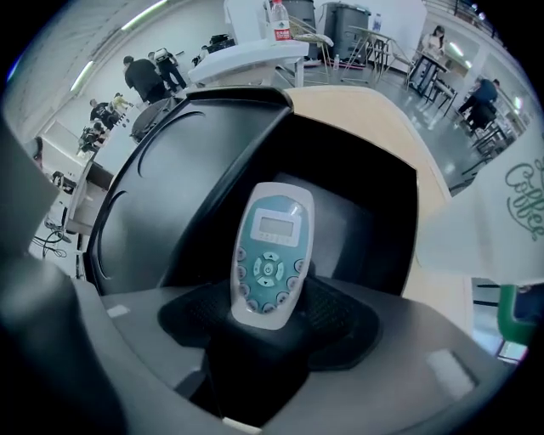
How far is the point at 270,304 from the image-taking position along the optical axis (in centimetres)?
7.3

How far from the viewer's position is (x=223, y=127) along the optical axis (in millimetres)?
88

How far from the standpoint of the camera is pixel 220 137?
85 mm

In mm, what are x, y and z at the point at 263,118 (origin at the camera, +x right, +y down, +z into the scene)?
(-5, -76, 88)

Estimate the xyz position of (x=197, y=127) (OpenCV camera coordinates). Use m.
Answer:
(-0.064, -0.077, 0.092)

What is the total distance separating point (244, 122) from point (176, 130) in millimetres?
72

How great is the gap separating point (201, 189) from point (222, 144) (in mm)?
36

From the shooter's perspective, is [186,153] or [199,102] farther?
[199,102]

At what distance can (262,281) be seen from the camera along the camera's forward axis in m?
0.074

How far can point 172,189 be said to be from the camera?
0.252ft

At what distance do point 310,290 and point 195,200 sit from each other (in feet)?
0.312

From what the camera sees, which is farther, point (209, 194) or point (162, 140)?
point (162, 140)

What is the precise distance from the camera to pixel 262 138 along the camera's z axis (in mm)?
84

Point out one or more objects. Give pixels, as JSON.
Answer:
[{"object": "open black box", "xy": [365, 212]}]

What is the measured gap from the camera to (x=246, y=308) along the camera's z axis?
74 millimetres

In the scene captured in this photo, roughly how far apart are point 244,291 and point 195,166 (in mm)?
91

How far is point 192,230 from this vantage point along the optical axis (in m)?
0.069
